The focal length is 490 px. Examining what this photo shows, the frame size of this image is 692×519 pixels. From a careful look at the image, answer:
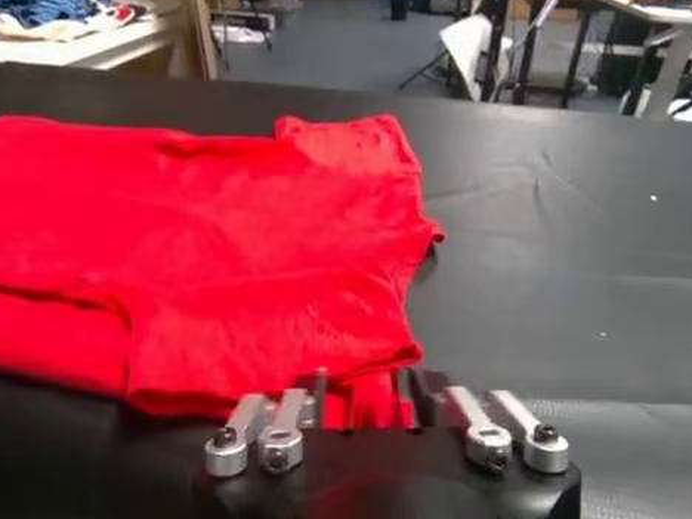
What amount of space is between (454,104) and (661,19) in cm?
101.7

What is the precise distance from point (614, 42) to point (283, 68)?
7.928 ft

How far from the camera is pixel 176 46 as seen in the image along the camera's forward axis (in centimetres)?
128.5

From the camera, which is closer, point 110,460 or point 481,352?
point 110,460

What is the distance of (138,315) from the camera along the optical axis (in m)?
0.279

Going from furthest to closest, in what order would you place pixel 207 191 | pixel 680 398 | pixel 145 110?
pixel 145 110, pixel 207 191, pixel 680 398

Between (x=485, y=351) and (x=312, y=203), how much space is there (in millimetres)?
198

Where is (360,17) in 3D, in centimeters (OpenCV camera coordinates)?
(15.6, -272.2, 548.4)

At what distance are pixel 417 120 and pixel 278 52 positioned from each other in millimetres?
3973

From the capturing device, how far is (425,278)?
1.164ft

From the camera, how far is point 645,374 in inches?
11.14

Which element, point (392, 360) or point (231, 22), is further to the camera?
point (231, 22)

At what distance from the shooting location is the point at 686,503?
22.0 centimetres

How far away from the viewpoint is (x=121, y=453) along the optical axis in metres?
0.238

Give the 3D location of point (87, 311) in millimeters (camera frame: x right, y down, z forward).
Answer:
(-156, 31, 293)

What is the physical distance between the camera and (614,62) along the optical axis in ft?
11.192

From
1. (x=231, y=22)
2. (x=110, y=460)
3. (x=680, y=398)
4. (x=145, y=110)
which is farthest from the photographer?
(x=231, y=22)

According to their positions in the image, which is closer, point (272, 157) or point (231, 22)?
point (272, 157)

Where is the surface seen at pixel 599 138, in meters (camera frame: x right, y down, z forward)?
(0.298, -0.142, 0.571)

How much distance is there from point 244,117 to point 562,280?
430mm

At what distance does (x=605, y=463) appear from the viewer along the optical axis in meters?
0.235

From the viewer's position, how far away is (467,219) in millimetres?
424

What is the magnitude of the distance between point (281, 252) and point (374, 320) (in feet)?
0.340
